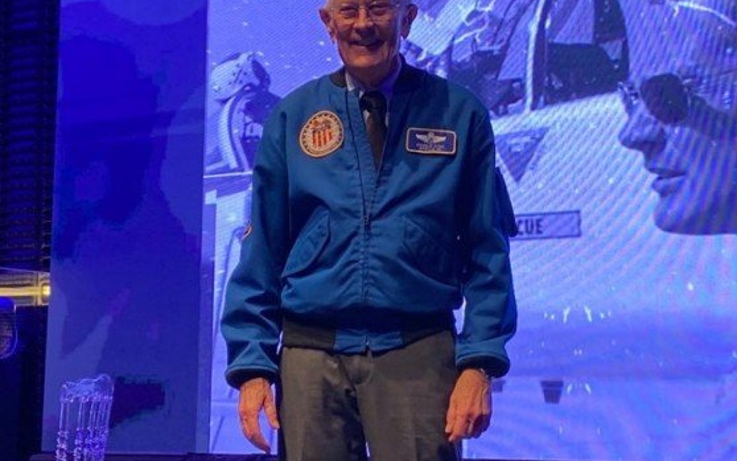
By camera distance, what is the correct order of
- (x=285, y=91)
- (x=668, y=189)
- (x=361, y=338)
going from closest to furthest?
1. (x=361, y=338)
2. (x=668, y=189)
3. (x=285, y=91)

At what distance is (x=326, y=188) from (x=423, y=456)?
18.6 inches

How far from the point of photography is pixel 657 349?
9.61 feet

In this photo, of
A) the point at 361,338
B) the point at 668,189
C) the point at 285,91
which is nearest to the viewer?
the point at 361,338

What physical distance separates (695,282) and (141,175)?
2.12 metres

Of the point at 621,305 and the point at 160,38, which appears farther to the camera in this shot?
the point at 160,38

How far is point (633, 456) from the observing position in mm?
2940

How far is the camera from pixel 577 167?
3.06m

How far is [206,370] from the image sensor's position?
376cm

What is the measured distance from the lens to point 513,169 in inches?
124

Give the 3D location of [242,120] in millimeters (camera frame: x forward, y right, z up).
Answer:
(3717, -445, 387)

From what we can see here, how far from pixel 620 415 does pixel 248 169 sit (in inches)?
60.5

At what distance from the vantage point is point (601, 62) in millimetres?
3063

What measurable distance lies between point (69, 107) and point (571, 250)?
7.22 ft

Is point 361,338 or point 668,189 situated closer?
point 361,338

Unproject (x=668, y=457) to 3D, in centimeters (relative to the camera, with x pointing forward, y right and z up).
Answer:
(290, 84, -64)

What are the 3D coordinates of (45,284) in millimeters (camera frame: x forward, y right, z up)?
(4392, -1336, -224)

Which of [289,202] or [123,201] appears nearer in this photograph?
[289,202]

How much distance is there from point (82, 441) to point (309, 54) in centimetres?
147

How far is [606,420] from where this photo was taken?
2.98 meters

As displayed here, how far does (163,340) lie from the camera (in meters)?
3.90

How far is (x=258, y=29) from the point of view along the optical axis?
12.2 ft

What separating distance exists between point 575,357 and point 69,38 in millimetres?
2450
